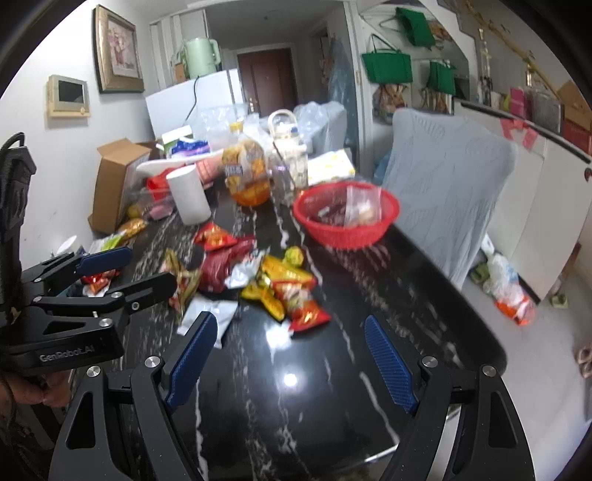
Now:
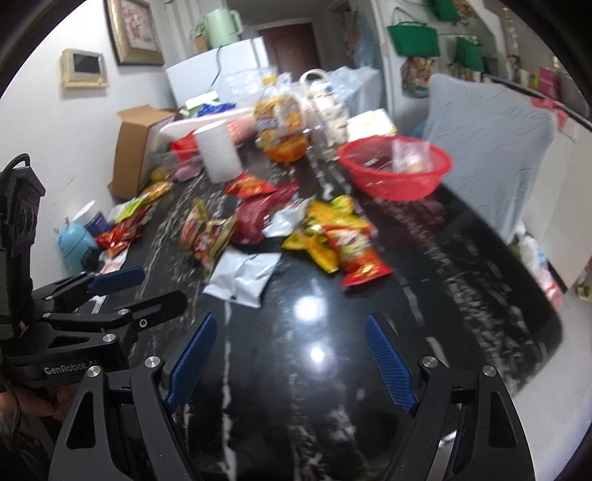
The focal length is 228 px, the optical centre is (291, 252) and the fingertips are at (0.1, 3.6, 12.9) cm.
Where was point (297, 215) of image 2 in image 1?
[252, 269]
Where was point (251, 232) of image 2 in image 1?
[214, 283]
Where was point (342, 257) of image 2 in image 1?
[288, 308]
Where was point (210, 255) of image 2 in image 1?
[181, 302]
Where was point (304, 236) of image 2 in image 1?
[258, 288]
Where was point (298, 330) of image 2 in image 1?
[252, 366]
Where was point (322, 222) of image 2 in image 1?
[272, 277]
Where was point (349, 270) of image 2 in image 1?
[294, 318]
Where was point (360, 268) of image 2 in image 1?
[303, 317]
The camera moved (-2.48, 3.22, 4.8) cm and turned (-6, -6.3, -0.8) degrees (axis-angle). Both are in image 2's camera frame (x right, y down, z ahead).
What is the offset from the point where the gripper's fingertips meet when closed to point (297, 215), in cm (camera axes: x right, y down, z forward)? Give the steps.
Same point in image 1: (252, 269)
Lens distortion: small
Without the rotation = (252, 269) rotated by (6, 6.3, 0.8) degrees = (277, 245)
Shift in y = 245 - 215 = 30 px
Pixels from centre = 245 - 252 = -7 px
Depth = (focal length * move down - pixels from centre * move ahead) / shift = (228 * 3.22 - (-7) * 4.8) / 30 = (734.16 - (-33.6)) / 30 = 767.76 / 30 = 25.6 cm
Right of the camera = (x - centre x) * depth / focal length = (297 - 291) * 25.6 / 228 = 0.7 cm
Down from the camera = (y - centre y) * depth / focal length = (215 - 252) * 25.6 / 228 = -4.2 cm
Offset = (right, down, depth) - fingertips = (0.7, -4.2, 25.6) - (0.1, 3.6, 12.9) = (0.6, -7.8, 12.7) cm
Would closing now pinch that exact spot? no
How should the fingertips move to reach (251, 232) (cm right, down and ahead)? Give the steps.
Same point in image 1: (214, 283)
Lens distortion: small
Without the rotation = (214, 283) rotated by (6, 6.3, 0.8) degrees = (241, 257)
Shift in y = 257 - 232 = 25 px
Pixels from centre = 257 - 252 = 5 px
Depth = (focal length * move down - pixels from centre * move ahead) / shift = (228 * 3.22 - 5 * 4.8) / 25 = (734.16 - 24) / 25 = 710.16 / 25 = 28.4 cm
Right of the camera ~ -5.1 cm
Down from the camera ~ -2.6 cm
Offset = (right, down, depth) - fingertips = (-5.1, -2.6, 28.4) - (0.1, 3.6, 12.9) = (-5.2, -6.2, 15.5) cm
Would closing now pinch that exact spot? no
